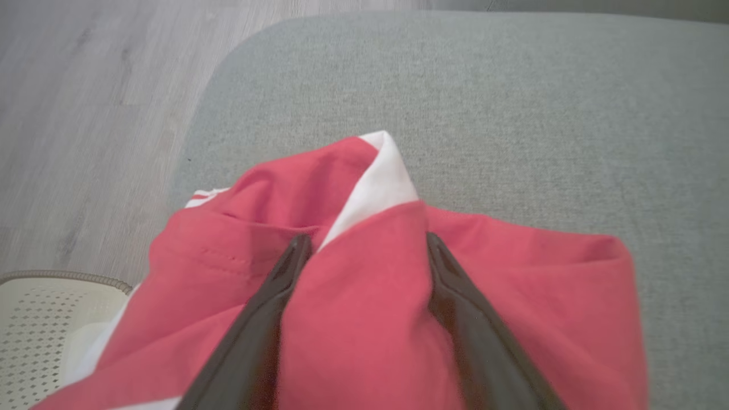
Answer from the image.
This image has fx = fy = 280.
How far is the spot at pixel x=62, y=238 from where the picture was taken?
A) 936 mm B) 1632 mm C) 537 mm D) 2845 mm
C
